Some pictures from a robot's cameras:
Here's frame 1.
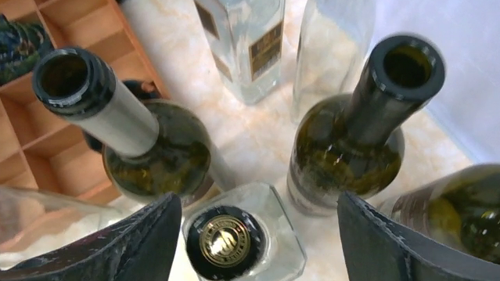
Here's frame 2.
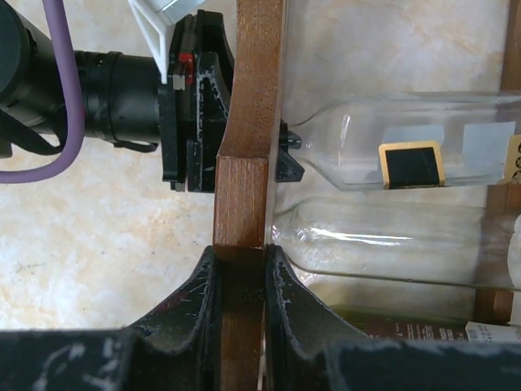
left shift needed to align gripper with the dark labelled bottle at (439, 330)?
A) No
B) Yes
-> A) No
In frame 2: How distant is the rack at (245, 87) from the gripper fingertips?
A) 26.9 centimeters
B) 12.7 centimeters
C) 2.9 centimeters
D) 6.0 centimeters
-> D) 6.0 centimeters
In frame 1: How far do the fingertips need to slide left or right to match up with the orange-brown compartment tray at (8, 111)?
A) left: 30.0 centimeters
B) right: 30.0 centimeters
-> A) left: 30.0 centimeters
